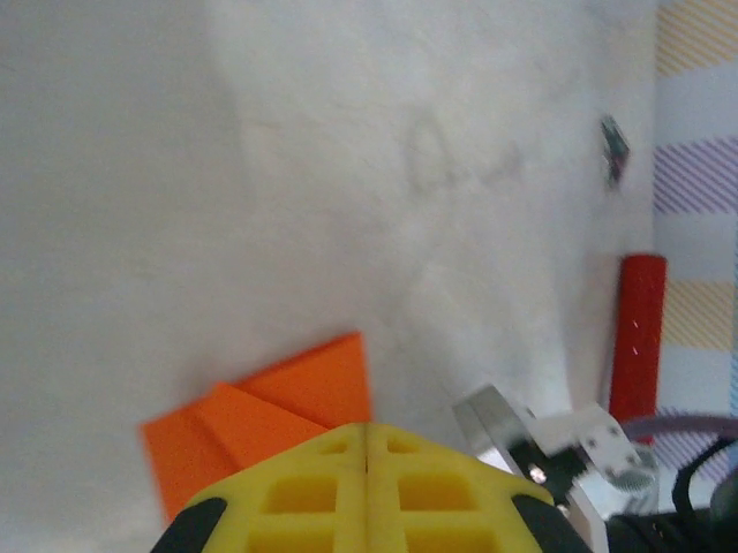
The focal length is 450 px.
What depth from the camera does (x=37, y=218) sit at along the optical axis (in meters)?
0.121

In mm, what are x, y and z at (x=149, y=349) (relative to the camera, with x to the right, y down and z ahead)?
(-68, 23, 143)

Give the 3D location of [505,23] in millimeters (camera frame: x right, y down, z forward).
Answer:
(92, -164, 288)

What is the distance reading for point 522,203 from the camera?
31.3 centimetres

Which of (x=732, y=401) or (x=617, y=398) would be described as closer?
(x=617, y=398)

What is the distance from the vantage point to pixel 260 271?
0.170 meters

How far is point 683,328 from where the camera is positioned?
0.583 metres

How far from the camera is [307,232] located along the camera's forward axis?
18.5 cm

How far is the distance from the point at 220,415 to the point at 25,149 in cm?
10.1

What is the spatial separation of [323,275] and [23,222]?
10.4 centimetres

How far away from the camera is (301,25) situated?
0.178 meters

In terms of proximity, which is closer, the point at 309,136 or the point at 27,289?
the point at 27,289

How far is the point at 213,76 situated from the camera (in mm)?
154

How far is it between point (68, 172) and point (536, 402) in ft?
1.083

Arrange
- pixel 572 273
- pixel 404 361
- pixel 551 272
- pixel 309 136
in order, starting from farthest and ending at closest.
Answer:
pixel 572 273
pixel 551 272
pixel 404 361
pixel 309 136

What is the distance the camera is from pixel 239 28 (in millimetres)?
160

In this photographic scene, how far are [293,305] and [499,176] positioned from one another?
0.577 feet

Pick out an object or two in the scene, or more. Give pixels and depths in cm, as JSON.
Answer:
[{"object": "red cylinder", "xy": [638, 334], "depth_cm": 43.4}, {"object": "orange paper", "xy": [271, 409], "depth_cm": 17.5}]
